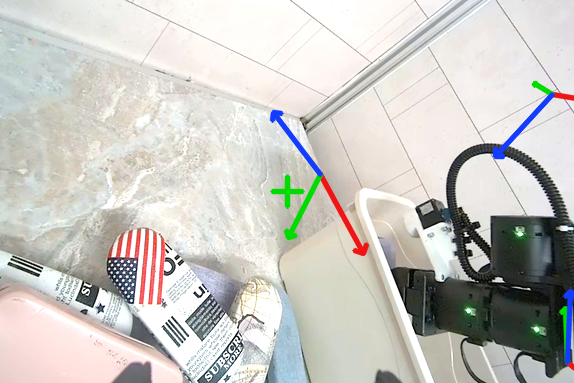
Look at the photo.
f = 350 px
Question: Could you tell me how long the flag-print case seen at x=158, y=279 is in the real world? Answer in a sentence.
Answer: The length of the flag-print case seen at x=158, y=279 is about 16.1 centimetres.

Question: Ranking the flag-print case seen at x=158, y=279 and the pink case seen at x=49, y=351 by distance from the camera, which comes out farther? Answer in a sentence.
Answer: Of the pair the flag-print case seen at x=158, y=279 and the pink case seen at x=49, y=351, the one farther out is the flag-print case.

